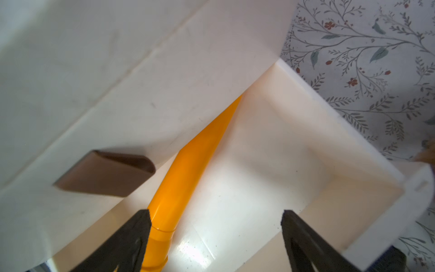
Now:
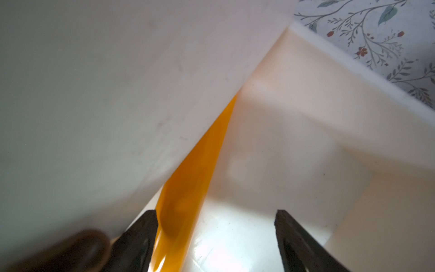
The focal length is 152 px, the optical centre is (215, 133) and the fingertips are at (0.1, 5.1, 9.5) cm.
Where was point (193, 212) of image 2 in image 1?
[194, 180]
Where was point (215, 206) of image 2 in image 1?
[211, 181]
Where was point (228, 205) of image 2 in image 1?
[221, 181]
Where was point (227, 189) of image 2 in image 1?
[222, 168]
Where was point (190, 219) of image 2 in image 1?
[191, 185]
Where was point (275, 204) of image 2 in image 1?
[256, 187]
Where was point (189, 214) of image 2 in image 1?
[191, 179]
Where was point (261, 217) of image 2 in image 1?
[244, 195]
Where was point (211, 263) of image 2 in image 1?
[202, 225]
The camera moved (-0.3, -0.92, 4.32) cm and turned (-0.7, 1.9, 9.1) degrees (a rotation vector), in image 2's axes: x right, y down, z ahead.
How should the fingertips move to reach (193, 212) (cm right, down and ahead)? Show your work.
Same point in image 1: (194, 180)
Lens distortion: small
Without the rotation = (194, 180) rotated by (0.7, -1.9, -9.1) degrees = (197, 181)
Parallax in y = 181 - 212 = -31 px
Pixels from centre = 181 - 133 = 48 px
Depth = (focal length × move down - pixels from centre × move ahead) / parallax = (152 × (-0.92) - 48 × 4.32) / (-31) = (-139.84 - 207.36) / (-31) = -347.2 / (-31) = 11.2 cm
Right of the camera ≈ -1.6 cm
Down from the camera ≈ 5.4 cm
Offset = (right, down, depth) - fingertips = (-1.6, 5.4, 11.2) - (0.1, 5.1, 9.5) = (-1.7, 0.3, 1.7) cm
Would closing now pinch that exact spot? maybe
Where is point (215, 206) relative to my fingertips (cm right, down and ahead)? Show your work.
Same point in image 1: (211, 181)
Lens distortion: small
Without the rotation = (211, 181) rotated by (0.7, -1.9, -9.1) degrees = (213, 179)
Parallax in y = 179 - 206 = -27 px
Pixels from centre = 179 - 133 = 46 px
Depth = (focal length × move down - pixels from centre × move ahead) / parallax = (152 × (-0.92) - 46 × 4.32) / (-27) = (-139.84 - 198.72) / (-27) = -338.56 / (-27) = 12.5 cm
Right of the camera ≈ 0.0 cm
Down from the camera ≈ 5.7 cm
Offset = (right, down, depth) - fingertips = (0.0, 5.7, 12.5) - (0.1, 5.1, 9.5) = (-0.1, 0.6, 3.0) cm
Would closing now pinch that exact spot? no
